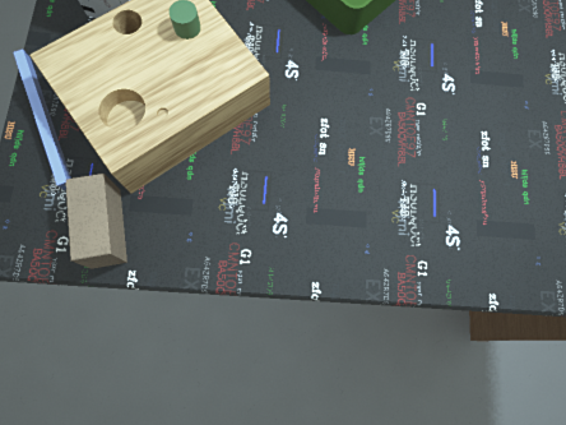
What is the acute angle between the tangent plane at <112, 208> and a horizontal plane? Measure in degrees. 89 deg
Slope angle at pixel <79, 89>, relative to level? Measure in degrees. 0 deg
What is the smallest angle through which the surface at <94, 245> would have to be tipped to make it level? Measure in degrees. 0 deg
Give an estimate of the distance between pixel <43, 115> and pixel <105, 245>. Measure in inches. 6.7 in
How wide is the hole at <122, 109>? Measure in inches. 1.7 in
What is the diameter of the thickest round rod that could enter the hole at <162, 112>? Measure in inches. 0.4 in
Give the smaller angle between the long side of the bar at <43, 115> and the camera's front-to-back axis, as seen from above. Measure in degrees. 26 deg
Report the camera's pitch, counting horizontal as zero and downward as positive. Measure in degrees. 75 deg
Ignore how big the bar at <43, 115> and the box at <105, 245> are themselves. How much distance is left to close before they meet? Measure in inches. 0.6 in
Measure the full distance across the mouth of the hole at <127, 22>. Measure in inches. 1.1 in
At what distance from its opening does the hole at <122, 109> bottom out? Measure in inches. 0.9 in
